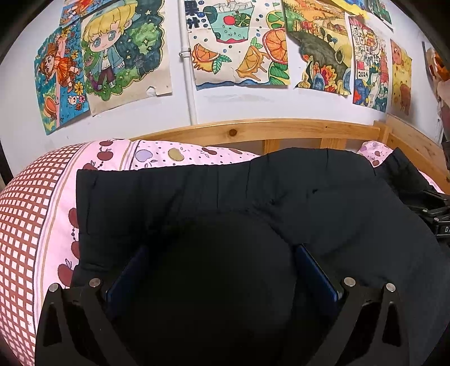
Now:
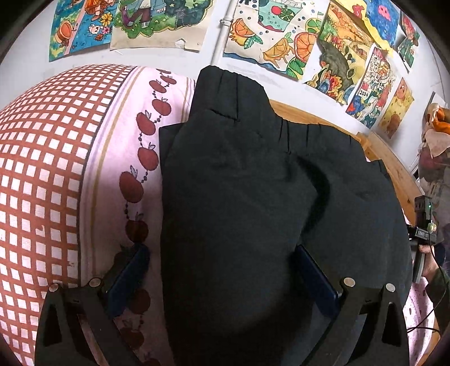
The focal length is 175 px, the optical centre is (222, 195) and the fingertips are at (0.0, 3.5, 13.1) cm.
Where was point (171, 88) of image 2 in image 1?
[104, 167]
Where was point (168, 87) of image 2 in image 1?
[101, 166]
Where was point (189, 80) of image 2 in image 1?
[132, 145]
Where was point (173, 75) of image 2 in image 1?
[114, 145]
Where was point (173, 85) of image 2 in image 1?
[107, 162]
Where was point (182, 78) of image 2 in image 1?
[123, 146]
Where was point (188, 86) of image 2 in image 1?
[126, 154]
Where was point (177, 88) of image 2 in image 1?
[111, 163]
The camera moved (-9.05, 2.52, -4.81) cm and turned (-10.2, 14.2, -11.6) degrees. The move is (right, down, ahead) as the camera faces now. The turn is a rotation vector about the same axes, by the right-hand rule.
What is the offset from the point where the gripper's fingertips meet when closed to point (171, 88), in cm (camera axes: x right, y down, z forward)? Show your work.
Match in image 1: (104, 167)
Lens distortion: too large to triangulate
Estimated depth ≈ 13.8 cm
Right of the camera ≈ -4.8 cm
Down from the camera ≈ -10.1 cm
From the fingertips = (right, down, depth) - fingertips = (-4.8, -10.1, 13.8) - (0.0, 3.5, 13.1) = (-4.8, -13.6, 0.7) cm
Between the fingers? no
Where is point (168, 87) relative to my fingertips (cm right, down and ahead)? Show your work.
Match in image 1: (101, 166)
Lens distortion: too large to triangulate
Estimated depth ≈ 13.6 cm
Right of the camera ≈ -5.1 cm
Down from the camera ≈ -10.3 cm
From the fingertips = (right, down, depth) - fingertips = (-5.1, -10.3, 13.6) - (0.0, 3.5, 13.1) = (-5.1, -13.8, 0.5) cm
Between the fingers? no
